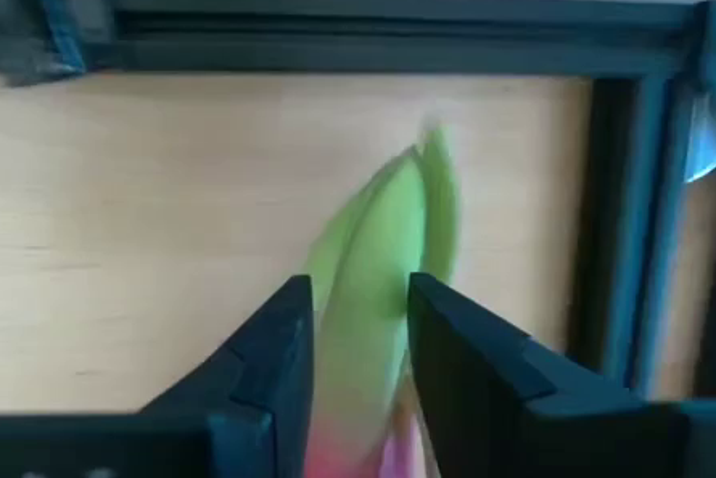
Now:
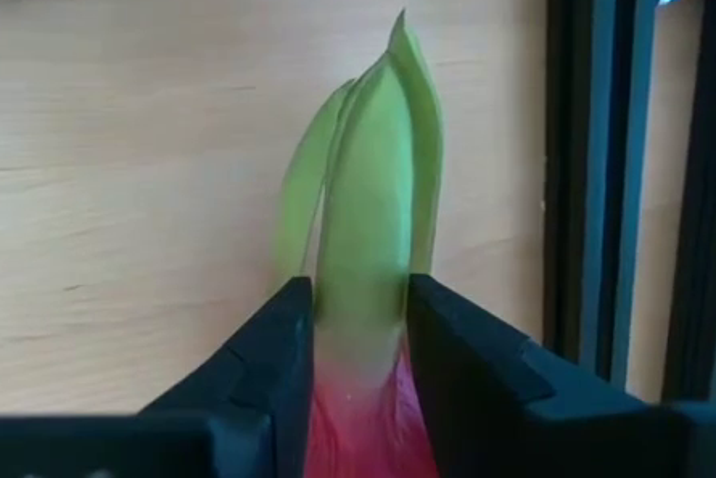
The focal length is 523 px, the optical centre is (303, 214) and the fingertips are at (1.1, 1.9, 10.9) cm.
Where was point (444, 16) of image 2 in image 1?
[484, 159]
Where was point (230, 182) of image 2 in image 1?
[255, 288]
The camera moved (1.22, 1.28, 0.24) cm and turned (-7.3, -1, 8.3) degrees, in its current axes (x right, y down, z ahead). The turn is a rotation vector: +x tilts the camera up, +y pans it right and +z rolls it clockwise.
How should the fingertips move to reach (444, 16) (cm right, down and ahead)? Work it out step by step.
In image 1: (484, 159)
Lens distortion: small
Corrected for the turn = (484, 159) rotated by (7.3, 1, -8.3) degrees = (484, 63)
Parallax in y = 63 - 16 = 47 px
Pixels from centre = 63 - 214 = -151 px
Depth = (focal length * move down - pixels from centre * move ahead) / parallax = (523 * 1.28 - (-151) * 0.24) / 47 = (669.44 - (-36.24)) / 47 = 705.68 / 47 = 15.0 cm
Right of the camera = (x - centre x) * depth / focal length = (444 - 303) * 15.0 / 523 = 4.0 cm
Down from the camera = (y - centre y) * depth / focal length = (16 - 214) * 15.0 / 523 = -5.7 cm
From the fingertips = (right, down, depth) - fingertips = (4.0, -5.7, 15.0) - (1.1, 1.9, 10.9) = (2.9, -7.6, 4.1) cm
Would closing now pinch that exact spot? no
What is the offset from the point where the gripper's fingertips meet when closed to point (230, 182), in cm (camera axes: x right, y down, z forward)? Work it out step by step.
In image 1: (255, 288)
Lens distortion: small
Corrected for the turn = (255, 288) rotated by (7.3, 1, -8.3) degrees = (271, 226)
Parallax in y = 226 - 182 = 44 px
Pixels from centre = 226 - 214 = 12 px
Depth = (focal length * move down - pixels from centre * move ahead) / parallax = (523 * 1.28 - 12 * 0.24) / 44 = (669.44 - 2.88) / 44 = 666.56 / 44 = 15.1 cm
Right of the camera = (x - centre x) * depth / focal length = (230 - 303) * 15.1 / 523 = -2.1 cm
Down from the camera = (y - centre y) * depth / focal length = (182 - 214) * 15.1 / 523 = -0.9 cm
From the fingertips = (right, down, depth) - fingertips = (-2.1, -0.9, 15.1) - (1.1, 1.9, 10.9) = (-3.2, -2.8, 4.2) cm
Would closing now pinch that exact spot? no
